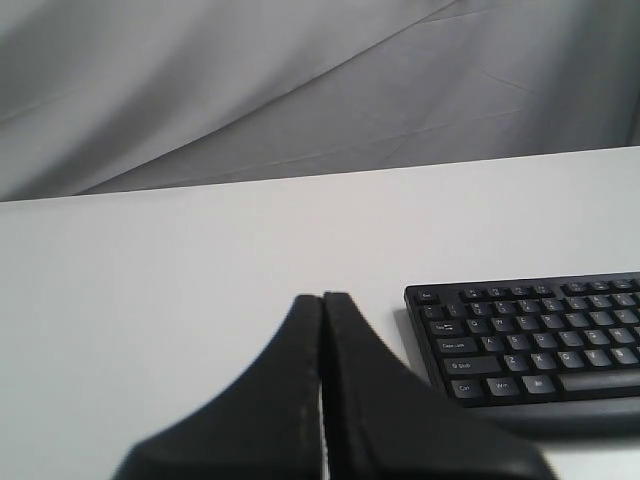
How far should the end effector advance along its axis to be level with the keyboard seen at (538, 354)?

18.1 cm

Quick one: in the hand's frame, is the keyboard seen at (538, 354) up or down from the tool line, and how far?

down: 13.2 cm

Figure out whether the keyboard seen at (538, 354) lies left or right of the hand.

right

